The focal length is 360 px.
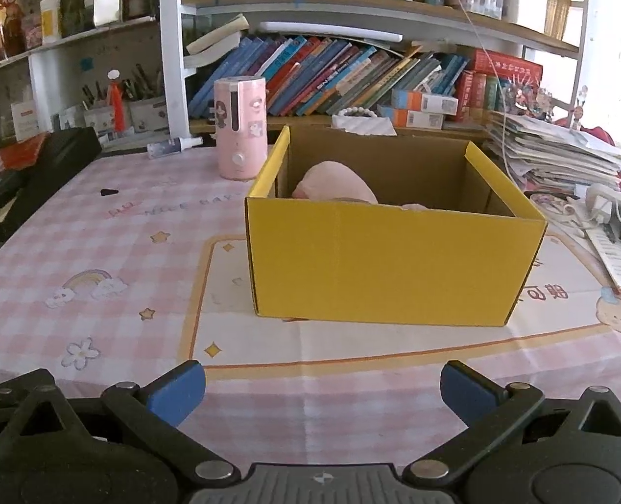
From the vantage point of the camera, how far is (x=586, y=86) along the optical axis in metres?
0.650

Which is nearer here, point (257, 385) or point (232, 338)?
point (257, 385)

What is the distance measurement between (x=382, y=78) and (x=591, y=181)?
1.655ft

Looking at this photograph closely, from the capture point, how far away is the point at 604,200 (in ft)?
1.621

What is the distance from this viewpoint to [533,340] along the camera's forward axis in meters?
0.301

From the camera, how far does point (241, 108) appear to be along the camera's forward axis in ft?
1.705

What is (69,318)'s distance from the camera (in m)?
0.314

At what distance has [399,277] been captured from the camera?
0.283 meters

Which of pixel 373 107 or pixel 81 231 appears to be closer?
pixel 81 231

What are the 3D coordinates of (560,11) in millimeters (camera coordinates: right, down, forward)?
(607, -616, 599)

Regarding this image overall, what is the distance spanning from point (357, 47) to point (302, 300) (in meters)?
0.652

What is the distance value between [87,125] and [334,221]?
3.003ft

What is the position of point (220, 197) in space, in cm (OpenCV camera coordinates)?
(-13.4, -8.1, 53.2)

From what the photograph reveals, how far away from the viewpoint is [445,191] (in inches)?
17.89

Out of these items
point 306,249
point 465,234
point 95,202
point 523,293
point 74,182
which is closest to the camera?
point 465,234

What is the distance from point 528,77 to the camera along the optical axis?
74.9cm

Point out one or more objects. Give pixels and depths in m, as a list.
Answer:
- yellow cardboard box (391, 265): 0.277 m
- pink checked tablecloth (89, 245): 0.424 m

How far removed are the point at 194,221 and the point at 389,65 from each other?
577 millimetres
